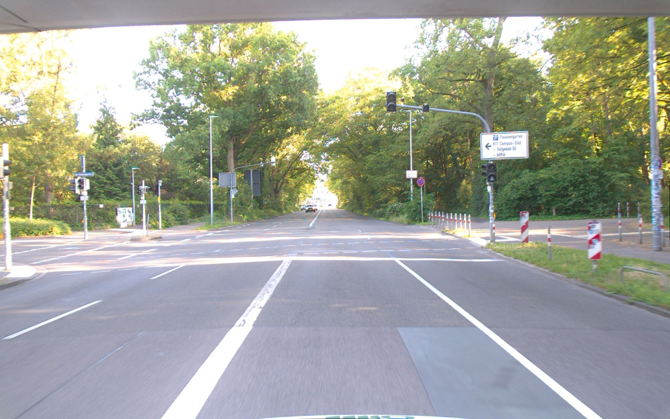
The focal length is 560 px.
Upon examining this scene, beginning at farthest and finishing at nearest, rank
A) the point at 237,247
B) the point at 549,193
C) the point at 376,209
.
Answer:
1. the point at 376,209
2. the point at 549,193
3. the point at 237,247

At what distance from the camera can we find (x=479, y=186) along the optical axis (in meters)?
46.8

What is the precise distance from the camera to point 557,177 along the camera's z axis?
38.2 m

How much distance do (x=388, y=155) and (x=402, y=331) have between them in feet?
170

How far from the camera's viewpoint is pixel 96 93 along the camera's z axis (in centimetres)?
4652

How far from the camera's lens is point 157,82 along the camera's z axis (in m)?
53.6

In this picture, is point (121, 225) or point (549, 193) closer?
point (549, 193)

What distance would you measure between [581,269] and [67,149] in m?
34.0

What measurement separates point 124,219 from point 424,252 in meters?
32.0

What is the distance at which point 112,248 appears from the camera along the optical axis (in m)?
24.9

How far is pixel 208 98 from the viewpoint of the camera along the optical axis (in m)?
51.7

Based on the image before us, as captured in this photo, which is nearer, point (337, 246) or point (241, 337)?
point (241, 337)

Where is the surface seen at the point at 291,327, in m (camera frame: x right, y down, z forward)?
(-0.61, 1.44, 7.01)

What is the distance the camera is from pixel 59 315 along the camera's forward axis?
29.0 ft

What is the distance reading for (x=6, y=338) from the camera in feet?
23.9

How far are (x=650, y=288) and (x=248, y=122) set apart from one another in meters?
45.3

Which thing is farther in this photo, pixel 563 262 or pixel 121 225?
pixel 121 225

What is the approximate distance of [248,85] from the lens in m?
54.5

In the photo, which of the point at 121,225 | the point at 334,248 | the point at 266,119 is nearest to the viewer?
the point at 334,248

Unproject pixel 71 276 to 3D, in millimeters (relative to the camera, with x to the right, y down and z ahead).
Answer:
(-7026, 1754, 14712)

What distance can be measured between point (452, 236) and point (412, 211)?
49.6 ft

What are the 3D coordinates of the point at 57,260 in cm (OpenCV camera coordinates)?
(-994, 182, 1976)

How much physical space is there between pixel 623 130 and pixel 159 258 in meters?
35.7
